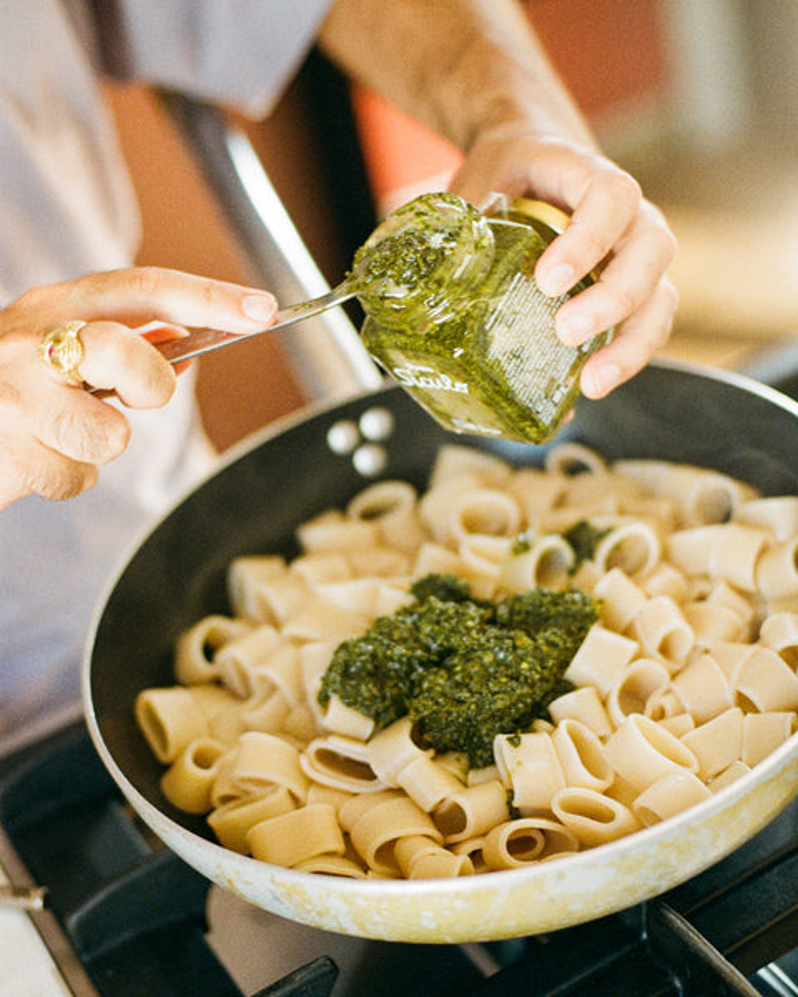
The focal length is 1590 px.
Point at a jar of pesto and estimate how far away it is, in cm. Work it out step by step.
Location: (479, 321)
Opposite edges: (446, 195), (512, 437)
Apparent span = √((512 − 446)² + (437 − 195)²) = 251 px
Actual span ≈ 8.2 cm
Distance = focal length × actual span / apparent span = 1590 × 8.2 / 251 = 51.9 cm
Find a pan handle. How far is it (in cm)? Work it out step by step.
Location: (273, 251)
Opposite edges: (180, 95), (353, 394)
Apparent span = √((353 − 180)² + (394 − 95)²) = 345 px
Actual span ≈ 16.4 cm
Distance = focal length × actual span / apparent span = 1590 × 16.4 / 345 = 75.6 cm
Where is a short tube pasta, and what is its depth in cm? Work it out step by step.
Location: (592, 815)
Opposite edges: (552, 800), (635, 830)
Apparent span = √((635 − 552)² + (830 − 800)²) = 88 px
Actual span ≈ 2.8 cm
Distance = focal length × actual span / apparent span = 1590 × 2.8 / 88 = 50.6 cm
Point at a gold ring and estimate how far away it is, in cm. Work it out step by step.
Location: (64, 349)
Opposite edges: (62, 323), (70, 383)
Apparent span = √((70 − 62)² + (383 − 323)²) = 61 px
Actual span ≈ 1.9 cm
Distance = focal length × actual span / apparent span = 1590 × 1.9 / 61 = 49.5 cm
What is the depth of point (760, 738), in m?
0.510
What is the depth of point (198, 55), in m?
0.781
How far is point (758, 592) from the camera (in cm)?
59.1
